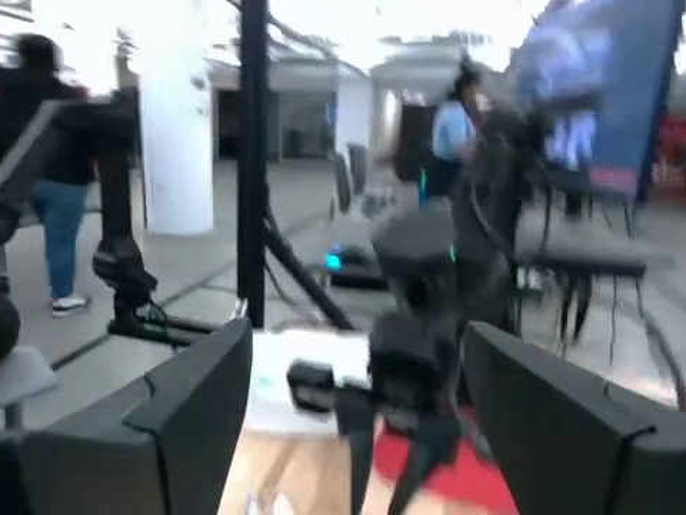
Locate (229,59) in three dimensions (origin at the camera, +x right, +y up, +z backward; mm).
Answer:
(-1305, 2264, -5235)

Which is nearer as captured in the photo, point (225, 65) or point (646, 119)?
point (646, 119)

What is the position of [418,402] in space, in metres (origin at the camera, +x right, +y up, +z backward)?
(0.054, -0.105, -0.339)

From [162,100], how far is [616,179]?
156.84 inches

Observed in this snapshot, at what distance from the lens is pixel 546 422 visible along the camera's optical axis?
0.248 ft

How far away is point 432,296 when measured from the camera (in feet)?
1.211

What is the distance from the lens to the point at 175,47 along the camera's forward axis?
3895mm

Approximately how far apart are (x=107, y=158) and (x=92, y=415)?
0.787 m

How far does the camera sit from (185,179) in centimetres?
428.2

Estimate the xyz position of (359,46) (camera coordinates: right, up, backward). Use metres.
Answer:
(0.166, 2.220, -4.900)

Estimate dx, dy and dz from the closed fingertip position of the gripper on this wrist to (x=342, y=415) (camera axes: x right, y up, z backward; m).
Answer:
(-0.005, -0.101, -0.242)

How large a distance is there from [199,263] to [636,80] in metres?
3.384

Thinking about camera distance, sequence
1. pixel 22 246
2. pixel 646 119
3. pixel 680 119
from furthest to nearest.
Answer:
1. pixel 680 119
2. pixel 22 246
3. pixel 646 119

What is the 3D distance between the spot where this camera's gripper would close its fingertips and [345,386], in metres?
0.270

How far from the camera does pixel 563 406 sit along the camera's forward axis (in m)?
0.071

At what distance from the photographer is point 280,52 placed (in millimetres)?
5082

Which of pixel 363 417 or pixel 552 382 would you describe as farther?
pixel 363 417

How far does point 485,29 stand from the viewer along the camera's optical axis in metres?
4.685

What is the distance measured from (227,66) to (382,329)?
18.564 feet

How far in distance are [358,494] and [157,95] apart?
4.339m

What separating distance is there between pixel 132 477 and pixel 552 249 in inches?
43.31

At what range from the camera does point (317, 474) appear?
0.530 meters

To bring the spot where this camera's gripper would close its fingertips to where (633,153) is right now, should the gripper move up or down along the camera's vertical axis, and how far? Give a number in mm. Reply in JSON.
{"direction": "up", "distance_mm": 199}

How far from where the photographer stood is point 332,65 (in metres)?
5.049

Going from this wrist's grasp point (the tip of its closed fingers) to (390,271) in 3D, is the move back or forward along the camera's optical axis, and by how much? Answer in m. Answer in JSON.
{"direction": "forward", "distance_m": 0.259}

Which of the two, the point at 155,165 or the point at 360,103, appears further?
the point at 360,103

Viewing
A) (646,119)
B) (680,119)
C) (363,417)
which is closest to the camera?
(363,417)
